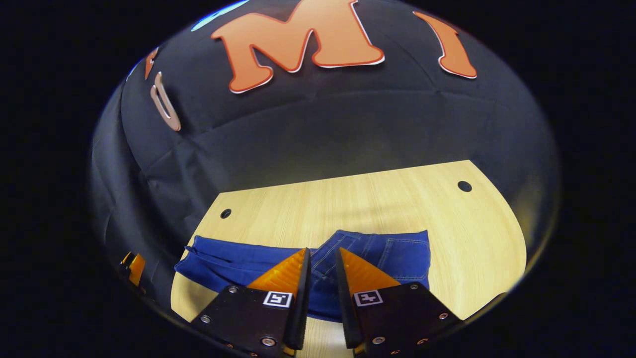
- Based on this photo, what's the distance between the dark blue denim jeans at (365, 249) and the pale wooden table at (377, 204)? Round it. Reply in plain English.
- Around 17 cm.
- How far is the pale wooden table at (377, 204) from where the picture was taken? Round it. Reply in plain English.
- About 42 cm.
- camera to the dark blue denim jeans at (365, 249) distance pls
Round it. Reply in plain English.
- Depth: 29 cm.
